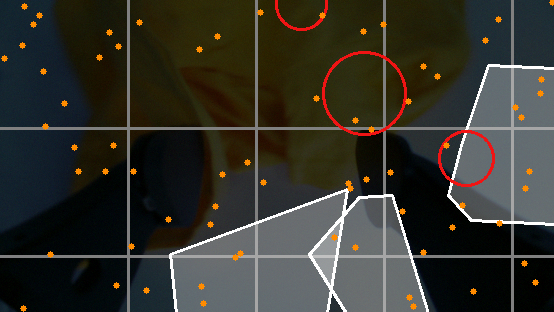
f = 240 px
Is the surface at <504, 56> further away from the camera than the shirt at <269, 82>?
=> yes
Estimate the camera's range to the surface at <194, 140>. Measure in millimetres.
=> In camera coordinates, the surface at <194, 140> has a depth of 93 mm.
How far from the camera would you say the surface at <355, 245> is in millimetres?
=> The range from the camera to the surface at <355, 245> is 207 mm.
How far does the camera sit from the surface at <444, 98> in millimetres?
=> From the lens, the surface at <444, 98> is about 247 mm away.
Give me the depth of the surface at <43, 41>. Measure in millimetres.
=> Relative to the camera, the surface at <43, 41> sits at a depth of 207 mm.
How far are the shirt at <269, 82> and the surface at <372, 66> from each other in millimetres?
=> A straight line from the shirt at <269, 82> to the surface at <372, 66> would be 89 mm long.
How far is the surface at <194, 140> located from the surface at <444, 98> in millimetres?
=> The actual distance between the surface at <194, 140> and the surface at <444, 98> is close to 264 mm.
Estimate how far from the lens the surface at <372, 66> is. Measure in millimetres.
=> Seen from the camera, the surface at <372, 66> lies at a depth of 194 mm.
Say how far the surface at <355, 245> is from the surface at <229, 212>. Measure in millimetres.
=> Measured in 3D, the distance from the surface at <355, 245> to the surface at <229, 212> is 113 mm.
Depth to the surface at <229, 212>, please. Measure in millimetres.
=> The surface at <229, 212> appears at a camera distance of 199 mm.
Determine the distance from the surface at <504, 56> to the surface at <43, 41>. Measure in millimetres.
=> The straight-line distance between the surface at <504, 56> and the surface at <43, 41> is 473 mm.
